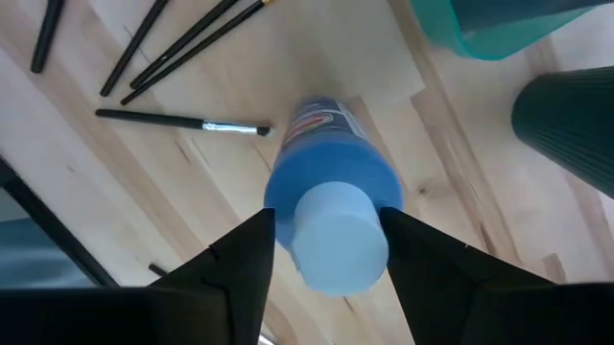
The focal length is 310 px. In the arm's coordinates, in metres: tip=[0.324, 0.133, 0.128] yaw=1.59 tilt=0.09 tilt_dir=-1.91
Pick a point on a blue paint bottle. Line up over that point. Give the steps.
Blue paint bottle: at (330, 192)
Where the gripper would land: (335, 223)
Offset right in the image ≈ -0.002 m
Offset up in the image ≈ 0.016 m
Image right, in the arm's axes = (cos(yaw), sin(yaw)) = (cos(1.59), sin(1.59)) = (-0.019, 1.000)
Image up, in the arm's axes = (-sin(yaw), cos(yaw)) = (-1.000, -0.019)
Move = offset right × image right + offset up × image up = -0.002 × (-0.019, 1.000) + 0.016 × (-1.000, -0.019) = (-0.016, -0.002) m
Goal = tip + move = (0.324, 0.133) + (-0.016, -0.002) = (0.308, 0.131) m
Distance to move = √((-0.016)² + (-0.002)²) = 0.016 m
Lined up before moving (within 0.02 m)? 0.016 < 0.02, so yes
